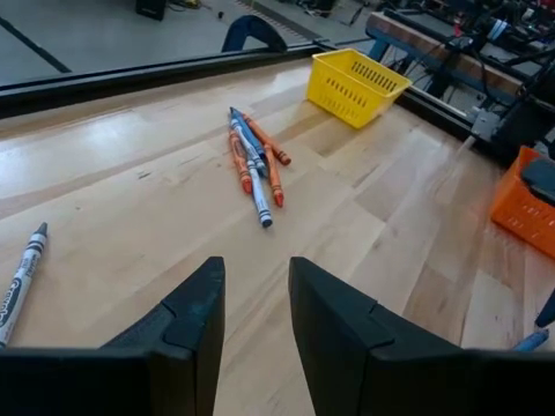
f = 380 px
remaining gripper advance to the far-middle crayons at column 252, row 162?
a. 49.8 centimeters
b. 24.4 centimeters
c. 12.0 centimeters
b

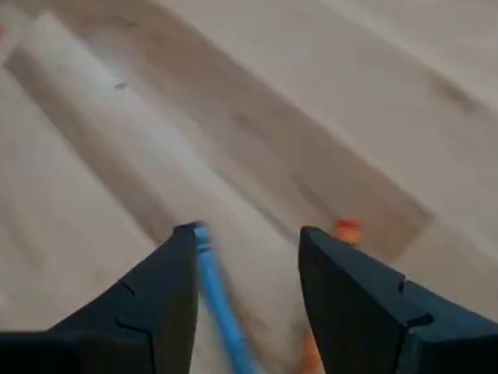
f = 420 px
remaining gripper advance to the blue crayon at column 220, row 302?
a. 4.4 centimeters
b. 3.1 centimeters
a

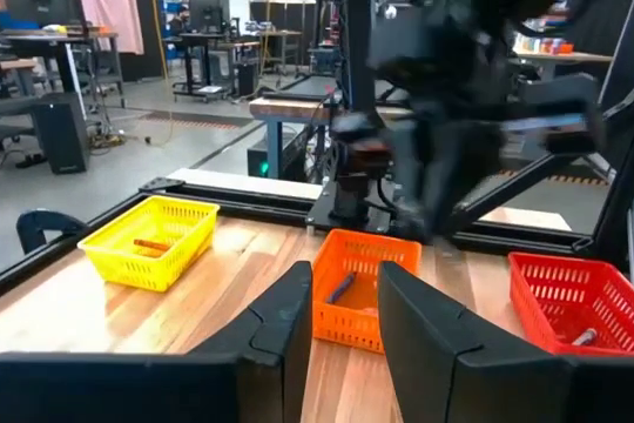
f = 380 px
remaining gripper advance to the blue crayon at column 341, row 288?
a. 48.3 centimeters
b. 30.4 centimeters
b

